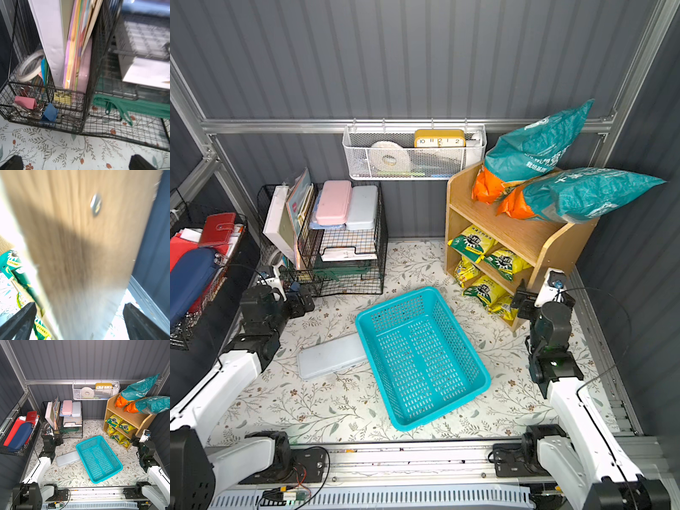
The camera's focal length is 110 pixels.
The side of the gripper that the floral cover at (61,153) is on is the left.
Only counting the approach direction, the floral cover at (61,153) is forward of the fingertip plane by 108 mm.
